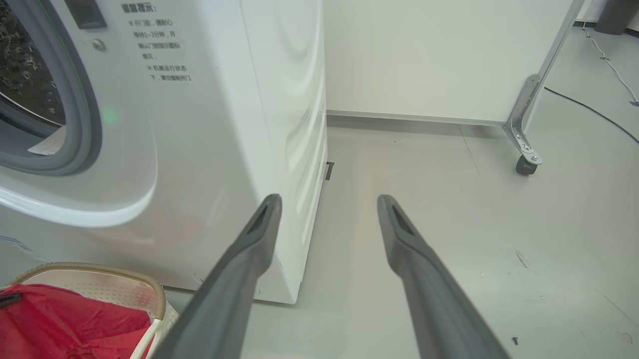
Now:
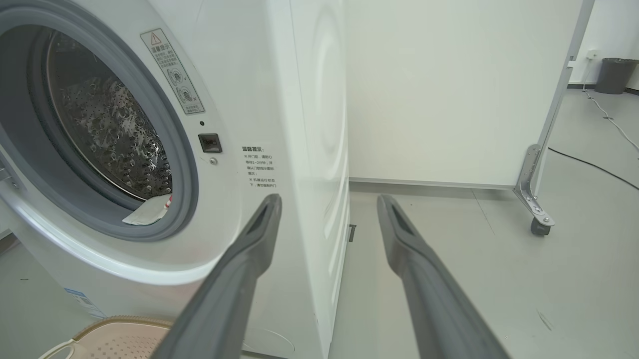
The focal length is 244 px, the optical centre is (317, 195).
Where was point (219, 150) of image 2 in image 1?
[102, 25]
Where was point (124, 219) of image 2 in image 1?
[30, 148]
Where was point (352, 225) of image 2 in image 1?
[330, 163]
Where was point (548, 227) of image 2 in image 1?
[535, 166]
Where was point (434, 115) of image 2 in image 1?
[428, 31]
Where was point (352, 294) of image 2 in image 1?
[326, 235]
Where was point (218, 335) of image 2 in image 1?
on the gripper
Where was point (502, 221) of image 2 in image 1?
[487, 160]
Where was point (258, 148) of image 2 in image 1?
[147, 6]
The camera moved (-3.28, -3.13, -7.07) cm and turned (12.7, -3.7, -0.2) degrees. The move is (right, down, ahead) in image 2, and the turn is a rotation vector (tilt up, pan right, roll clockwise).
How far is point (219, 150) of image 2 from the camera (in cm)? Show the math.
Same point in image 1: (102, 25)
Lens distortion: too large to triangulate
Depth by eye ≈ 26.8 cm
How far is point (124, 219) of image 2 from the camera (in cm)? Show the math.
Same point in image 1: (30, 148)
Lens distortion: too large to triangulate
Depth by eye ≈ 40.7 cm
